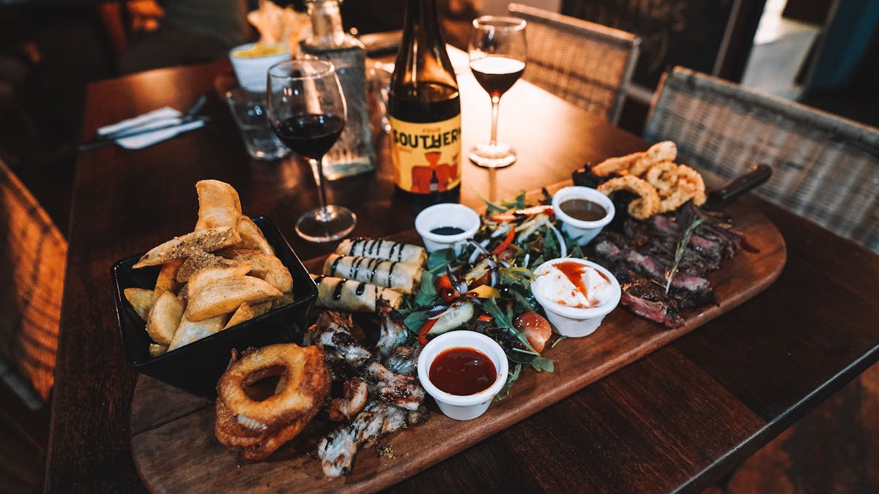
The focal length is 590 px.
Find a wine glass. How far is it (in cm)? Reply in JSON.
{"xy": [311, 132], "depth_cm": 57.1}
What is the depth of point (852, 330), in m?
0.50
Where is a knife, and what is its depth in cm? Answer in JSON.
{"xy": [135, 132], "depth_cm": 83.5}
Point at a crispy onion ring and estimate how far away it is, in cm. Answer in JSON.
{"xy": [274, 409], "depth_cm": 38.8}
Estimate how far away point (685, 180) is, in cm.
61.7
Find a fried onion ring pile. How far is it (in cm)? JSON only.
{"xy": [652, 180], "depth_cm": 62.0}
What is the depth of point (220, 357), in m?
0.42
